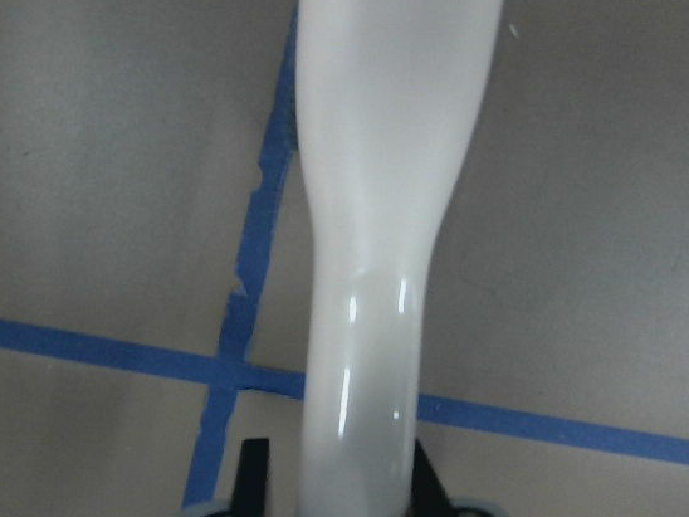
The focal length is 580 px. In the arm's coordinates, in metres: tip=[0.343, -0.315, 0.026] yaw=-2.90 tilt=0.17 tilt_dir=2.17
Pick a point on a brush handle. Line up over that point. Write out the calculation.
Brush handle: at (396, 37)
Going straight down, the gripper lands at: (333, 478)
Offset right in the picture ≈ 0.010 m
Offset up in the picture ≈ 0.112 m
Picture right, in the arm's axes = (cos(yaw), sin(yaw)) = (cos(-2.90), sin(-2.90)) = (-0.971, -0.239)
Picture up, in the arm's axes = (-sin(yaw), cos(yaw)) = (0.239, -0.971)
Move = offset right * picture right + offset up * picture up = 0.010 * (-0.971, -0.239) + 0.112 * (0.239, -0.971) = (0.017, -0.111) m
New position = tip + move = (0.343, -0.315) + (0.017, -0.111) = (0.360, -0.426) m
Length of the move = sqrt(0.017^2 + (-0.111)^2) = 0.112 m
Lined up to begin with (within 0.02 m)? 0.112 >= 0.02, so no
